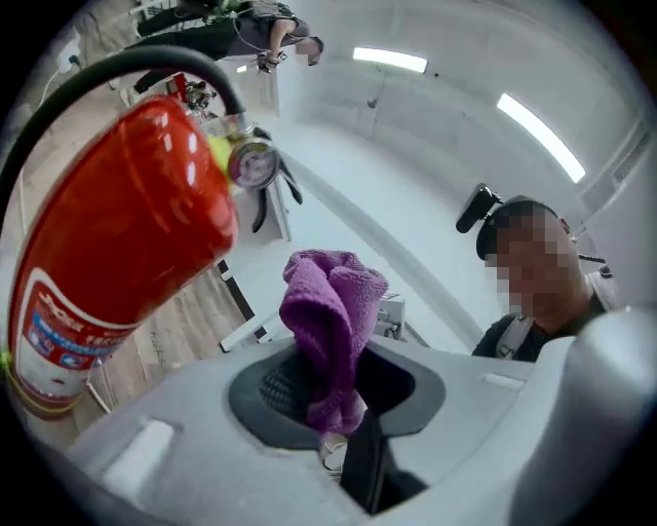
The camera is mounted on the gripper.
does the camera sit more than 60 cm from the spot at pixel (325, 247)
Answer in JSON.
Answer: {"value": true}
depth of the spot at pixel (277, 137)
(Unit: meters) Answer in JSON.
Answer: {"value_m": 2.156}
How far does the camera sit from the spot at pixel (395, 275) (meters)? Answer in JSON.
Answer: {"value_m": 1.319}
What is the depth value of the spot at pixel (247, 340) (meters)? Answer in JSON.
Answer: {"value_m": 0.826}
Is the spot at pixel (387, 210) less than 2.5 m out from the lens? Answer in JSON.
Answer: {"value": true}
